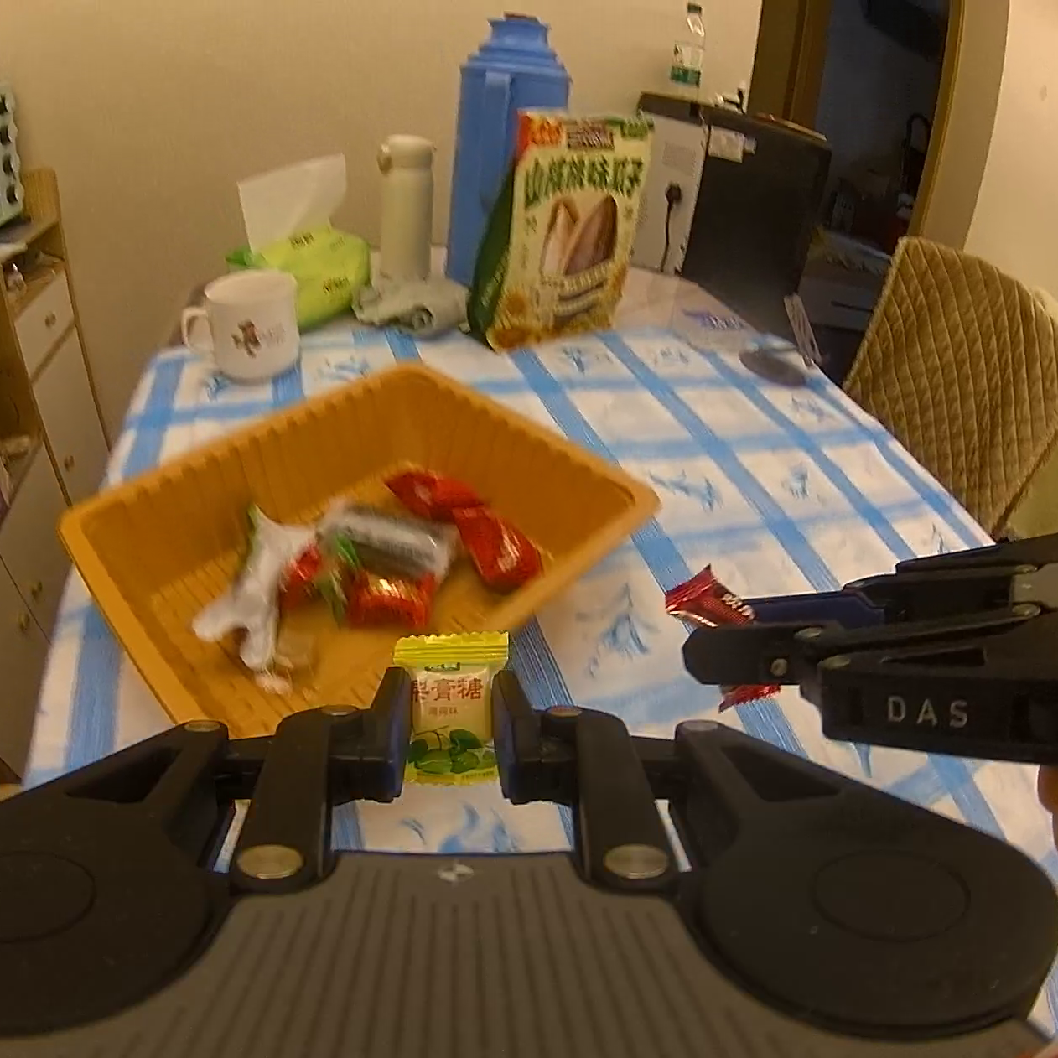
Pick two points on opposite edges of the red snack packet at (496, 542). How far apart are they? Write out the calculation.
Actual size ≈ 3.2 cm
Edge pixels: (470, 556), (520, 531)
Apparent size = √((520 − 470)² + (556 − 531)²) = 56 px
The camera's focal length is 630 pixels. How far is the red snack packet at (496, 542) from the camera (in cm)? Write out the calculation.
Distance from the camera = focal length × actual size ÷ apparent size = 630 × 3.2 ÷ 56 = 36.0 cm
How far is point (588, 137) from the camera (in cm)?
49.6
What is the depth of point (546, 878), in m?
0.06
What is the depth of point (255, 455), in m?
0.37
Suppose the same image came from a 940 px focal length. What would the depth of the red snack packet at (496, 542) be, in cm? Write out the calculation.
Distance from the camera = focal length × actual size ÷ apparent size = 940 × 3.2 ÷ 56 = 53.7 cm
